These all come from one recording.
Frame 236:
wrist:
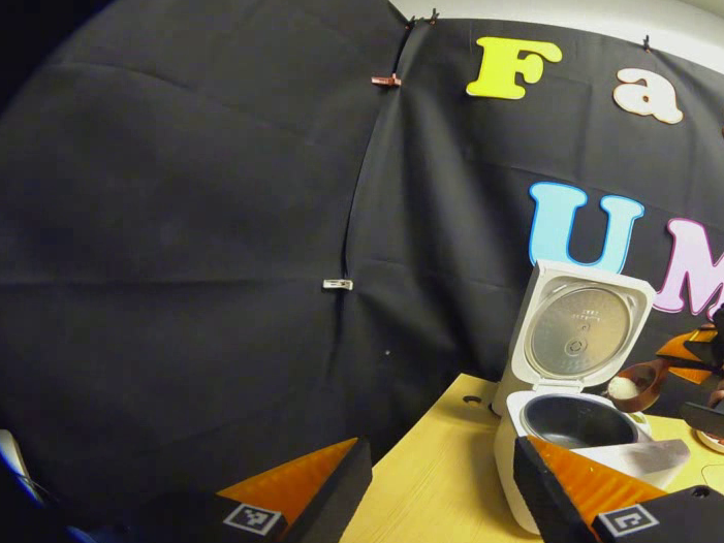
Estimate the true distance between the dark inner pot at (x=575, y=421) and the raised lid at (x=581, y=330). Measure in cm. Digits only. 20.2
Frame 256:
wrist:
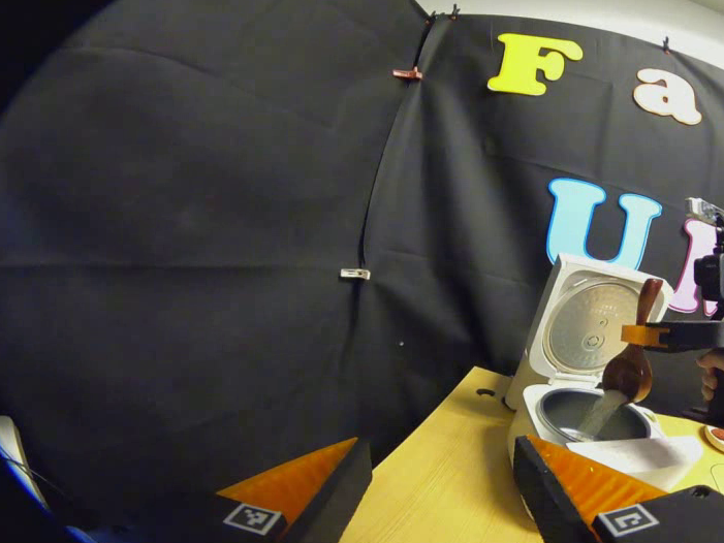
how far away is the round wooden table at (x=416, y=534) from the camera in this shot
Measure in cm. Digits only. 29.7
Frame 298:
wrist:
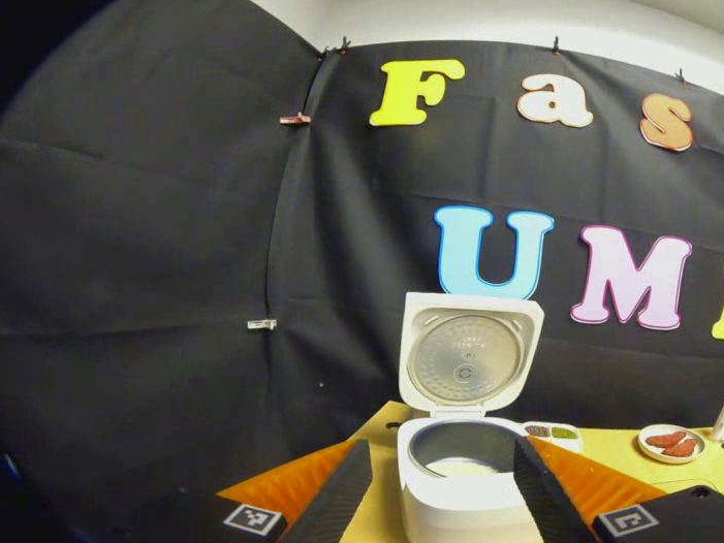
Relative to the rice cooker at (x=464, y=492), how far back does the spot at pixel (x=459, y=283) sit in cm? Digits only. 59.9
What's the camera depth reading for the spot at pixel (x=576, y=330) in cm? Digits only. 74.1
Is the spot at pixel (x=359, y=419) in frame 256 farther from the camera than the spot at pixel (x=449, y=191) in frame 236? yes
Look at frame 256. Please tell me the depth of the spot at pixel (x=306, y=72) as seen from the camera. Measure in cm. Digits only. 64.8
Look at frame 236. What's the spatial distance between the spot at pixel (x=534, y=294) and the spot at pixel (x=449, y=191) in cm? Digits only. 54.5
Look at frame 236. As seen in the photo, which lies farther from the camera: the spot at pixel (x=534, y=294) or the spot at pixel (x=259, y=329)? spot at pixel (x=259, y=329)
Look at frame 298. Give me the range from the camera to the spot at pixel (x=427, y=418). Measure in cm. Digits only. 54.8
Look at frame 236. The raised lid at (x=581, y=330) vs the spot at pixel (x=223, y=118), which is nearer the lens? raised lid at (x=581, y=330)
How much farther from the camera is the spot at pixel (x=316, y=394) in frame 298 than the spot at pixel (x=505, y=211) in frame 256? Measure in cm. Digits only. 18.9
